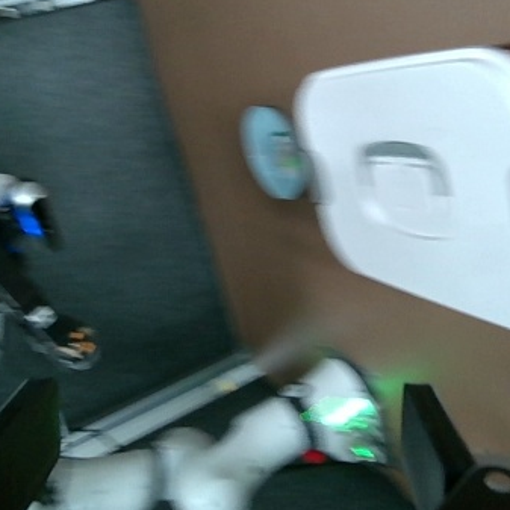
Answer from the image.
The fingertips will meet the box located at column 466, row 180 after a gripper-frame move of 17 cm right, 2 cm up and 32 cm forward.
